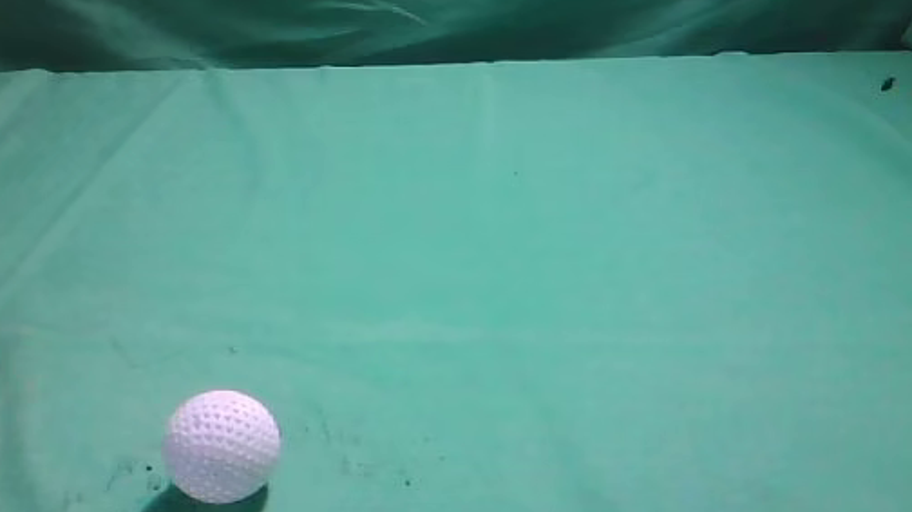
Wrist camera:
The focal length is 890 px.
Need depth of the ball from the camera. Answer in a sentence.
The depth is 0.295 metres.

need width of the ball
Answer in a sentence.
I'd estimate 0.039 metres.

